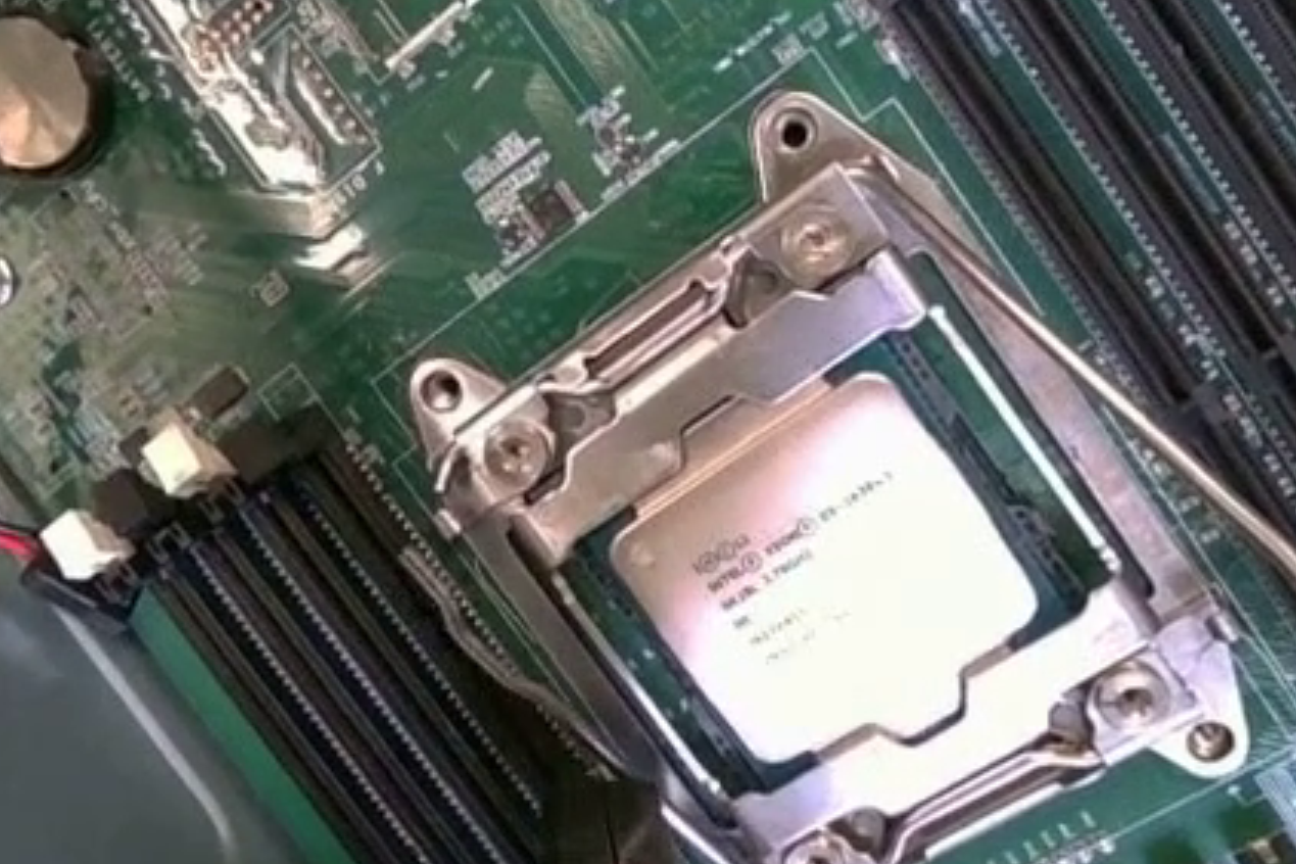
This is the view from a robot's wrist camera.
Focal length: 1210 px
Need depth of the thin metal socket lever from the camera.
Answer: 0.139 meters
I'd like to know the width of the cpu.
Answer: 0.043 meters
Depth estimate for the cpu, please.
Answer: 0.153 meters
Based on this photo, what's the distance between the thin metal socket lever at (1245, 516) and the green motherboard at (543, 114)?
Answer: 0.097 meters
